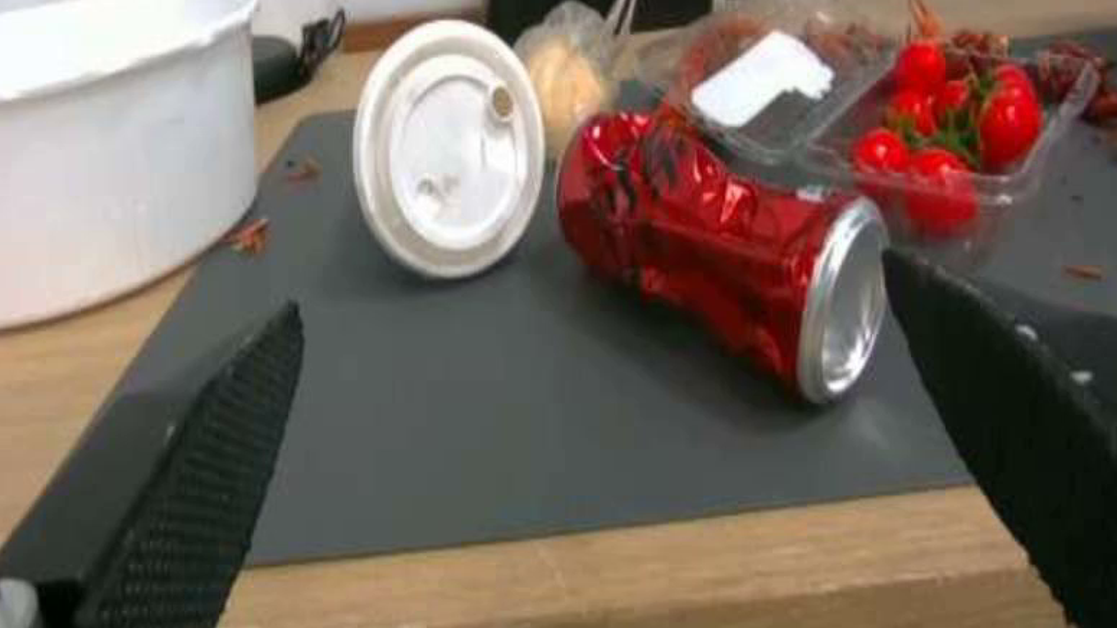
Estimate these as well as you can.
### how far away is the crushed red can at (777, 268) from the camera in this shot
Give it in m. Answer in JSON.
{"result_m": 0.230}

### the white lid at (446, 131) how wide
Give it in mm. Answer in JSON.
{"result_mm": 87}

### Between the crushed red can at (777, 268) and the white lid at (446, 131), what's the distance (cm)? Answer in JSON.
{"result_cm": 15.3}

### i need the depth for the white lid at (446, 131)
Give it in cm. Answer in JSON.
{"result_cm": 31.8}

